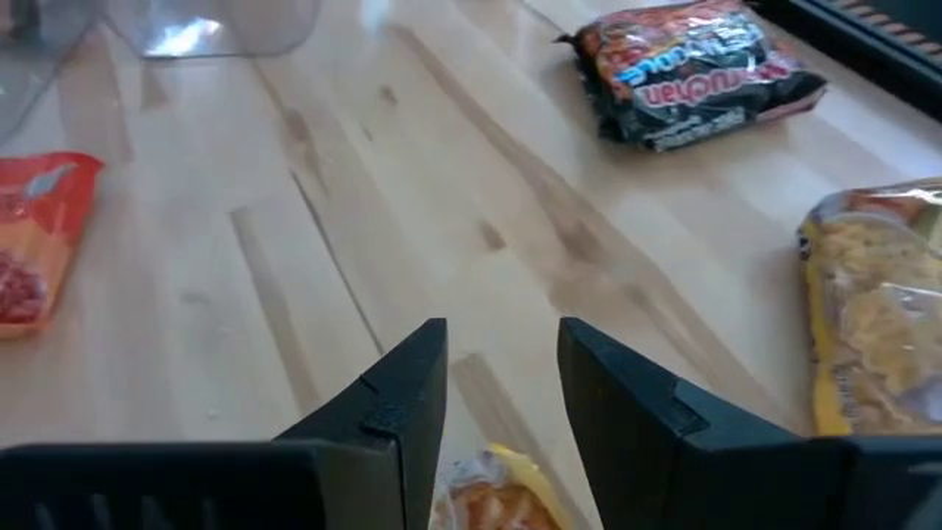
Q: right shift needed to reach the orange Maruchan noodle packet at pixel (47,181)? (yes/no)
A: No.
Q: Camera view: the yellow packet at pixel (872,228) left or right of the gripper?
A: Right.
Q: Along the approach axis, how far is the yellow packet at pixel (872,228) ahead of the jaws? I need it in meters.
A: 0.107 m.
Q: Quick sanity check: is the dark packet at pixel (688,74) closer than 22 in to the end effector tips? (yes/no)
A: Yes.
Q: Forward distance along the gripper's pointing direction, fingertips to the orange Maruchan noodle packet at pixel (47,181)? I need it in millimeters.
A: 180 mm.
